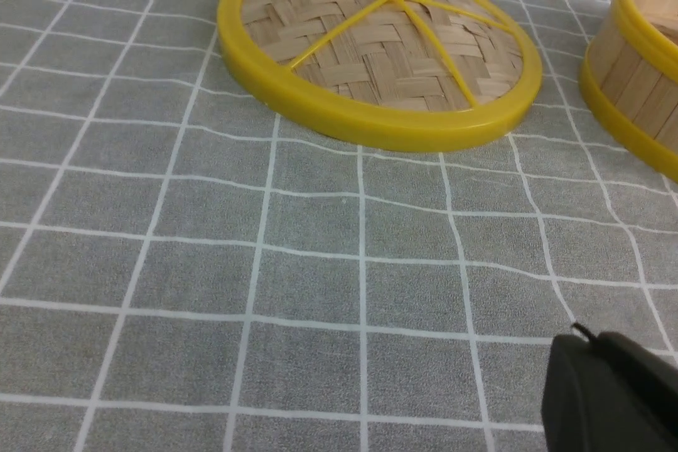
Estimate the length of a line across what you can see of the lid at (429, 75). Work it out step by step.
Real size ≈ 20.7 cm
Edge pixels: (233, 75), (542, 75)
Apparent size = 542 - 233 = 309 px
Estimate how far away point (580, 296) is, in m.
0.276
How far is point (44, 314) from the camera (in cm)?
21.8
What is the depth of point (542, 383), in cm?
23.8
